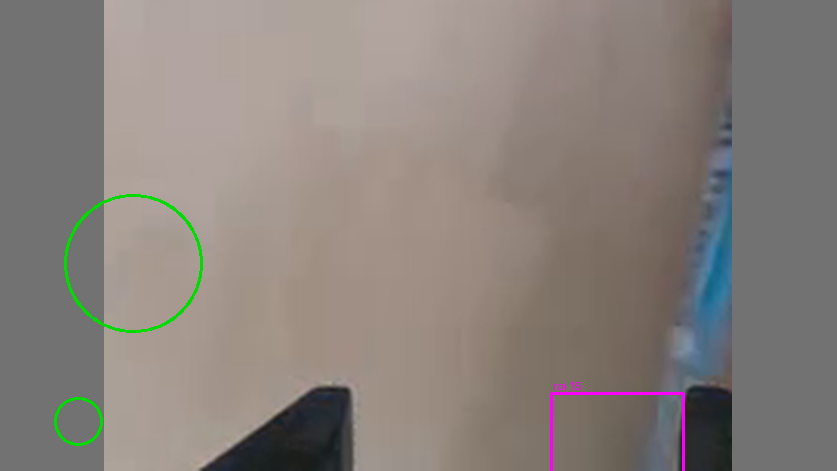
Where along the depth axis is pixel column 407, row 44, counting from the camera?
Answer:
about 17.6 centimeters
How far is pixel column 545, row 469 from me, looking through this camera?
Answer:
about 18.4 centimeters
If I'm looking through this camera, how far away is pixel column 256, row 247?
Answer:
about 17.8 centimeters
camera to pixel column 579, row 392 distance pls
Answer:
about 18.3 centimeters
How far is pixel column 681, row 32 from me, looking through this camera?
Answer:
about 17.8 centimeters
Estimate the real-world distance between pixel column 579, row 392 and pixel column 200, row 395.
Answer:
about 6.9 centimeters
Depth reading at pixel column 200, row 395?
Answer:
about 18.0 centimeters
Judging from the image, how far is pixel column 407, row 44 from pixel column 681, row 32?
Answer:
about 4.9 centimeters
